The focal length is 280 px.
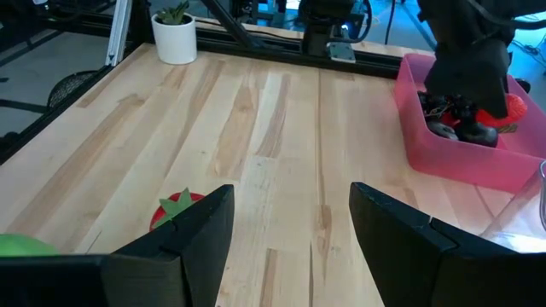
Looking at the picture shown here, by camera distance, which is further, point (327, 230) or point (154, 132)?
point (154, 132)

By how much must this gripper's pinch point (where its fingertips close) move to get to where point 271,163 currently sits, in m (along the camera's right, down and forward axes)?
(-0.010, -0.004, 0.257)

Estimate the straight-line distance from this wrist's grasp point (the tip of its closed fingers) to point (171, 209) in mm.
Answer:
158

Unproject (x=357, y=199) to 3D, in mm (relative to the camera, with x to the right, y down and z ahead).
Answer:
(30, 17, 98)

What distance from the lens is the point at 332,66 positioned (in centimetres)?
57.4

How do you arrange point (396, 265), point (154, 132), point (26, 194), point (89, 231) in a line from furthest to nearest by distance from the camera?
point (154, 132)
point (26, 194)
point (89, 231)
point (396, 265)

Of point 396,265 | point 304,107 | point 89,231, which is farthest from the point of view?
point 304,107

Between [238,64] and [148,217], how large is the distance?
1.199ft

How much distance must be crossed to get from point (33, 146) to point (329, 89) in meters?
0.457

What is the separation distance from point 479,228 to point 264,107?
33.0 centimetres

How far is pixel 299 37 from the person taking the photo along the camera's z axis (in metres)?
0.652

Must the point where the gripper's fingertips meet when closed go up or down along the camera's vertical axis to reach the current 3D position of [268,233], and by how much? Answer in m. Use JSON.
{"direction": "down", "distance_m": 0.067}

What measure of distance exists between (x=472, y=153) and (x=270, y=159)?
9.82 inches

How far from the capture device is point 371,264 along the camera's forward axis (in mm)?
90

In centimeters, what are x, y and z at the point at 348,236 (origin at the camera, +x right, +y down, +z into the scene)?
(8.3, 9.1, 29.9)

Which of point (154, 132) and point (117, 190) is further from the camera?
point (154, 132)

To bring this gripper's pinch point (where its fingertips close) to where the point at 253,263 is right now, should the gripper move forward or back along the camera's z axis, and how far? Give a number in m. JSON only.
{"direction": "forward", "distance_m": 0.157}

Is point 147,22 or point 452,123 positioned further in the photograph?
point 147,22

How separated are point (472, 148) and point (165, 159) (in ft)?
1.234

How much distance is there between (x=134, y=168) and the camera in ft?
1.104

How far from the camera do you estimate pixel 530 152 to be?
0.403 metres

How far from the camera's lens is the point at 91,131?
0.374 metres

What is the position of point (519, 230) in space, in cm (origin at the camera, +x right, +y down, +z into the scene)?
(28.2, 9.0, 31.4)

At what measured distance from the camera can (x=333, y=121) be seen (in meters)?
0.447

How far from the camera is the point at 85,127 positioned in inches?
14.90

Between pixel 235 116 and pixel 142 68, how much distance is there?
0.719 ft

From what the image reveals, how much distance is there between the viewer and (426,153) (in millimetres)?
360
